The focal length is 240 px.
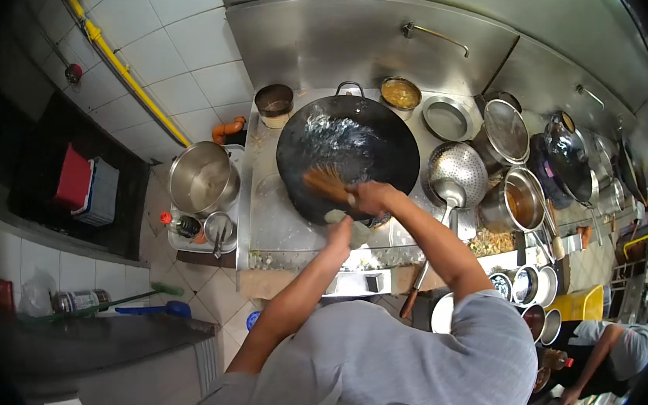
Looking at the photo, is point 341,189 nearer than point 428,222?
No

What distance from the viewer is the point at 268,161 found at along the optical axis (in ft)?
2.937

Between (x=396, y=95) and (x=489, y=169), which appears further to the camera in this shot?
(x=396, y=95)

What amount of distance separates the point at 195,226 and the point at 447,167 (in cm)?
94.7

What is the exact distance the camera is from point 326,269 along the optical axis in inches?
18.95

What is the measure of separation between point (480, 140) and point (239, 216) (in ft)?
3.158

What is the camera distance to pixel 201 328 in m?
1.255

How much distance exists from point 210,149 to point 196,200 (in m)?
0.231

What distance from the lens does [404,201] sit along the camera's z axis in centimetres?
47.5

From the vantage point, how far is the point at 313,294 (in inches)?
18.12

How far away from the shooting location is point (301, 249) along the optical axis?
31.83 inches

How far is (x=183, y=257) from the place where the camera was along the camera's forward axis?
86.7cm

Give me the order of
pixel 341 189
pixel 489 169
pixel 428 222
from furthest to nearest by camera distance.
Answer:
pixel 489 169
pixel 341 189
pixel 428 222

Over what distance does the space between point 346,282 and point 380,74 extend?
952 millimetres

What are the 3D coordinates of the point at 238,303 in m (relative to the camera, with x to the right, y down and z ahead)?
(-0.559, 0.665, 1.381)

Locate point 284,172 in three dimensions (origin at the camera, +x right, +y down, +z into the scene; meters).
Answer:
(-0.119, -0.091, 0.704)

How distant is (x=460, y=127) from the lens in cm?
91.7

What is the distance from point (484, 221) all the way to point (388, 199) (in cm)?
58.2

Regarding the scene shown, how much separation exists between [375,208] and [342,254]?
0.408ft

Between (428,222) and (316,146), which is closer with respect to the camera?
(428,222)

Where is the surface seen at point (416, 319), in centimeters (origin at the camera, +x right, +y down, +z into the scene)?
(43.0, 54.9, 95.3)

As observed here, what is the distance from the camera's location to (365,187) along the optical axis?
0.538 m

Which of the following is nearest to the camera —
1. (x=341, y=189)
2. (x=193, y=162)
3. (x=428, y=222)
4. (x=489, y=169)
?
(x=428, y=222)
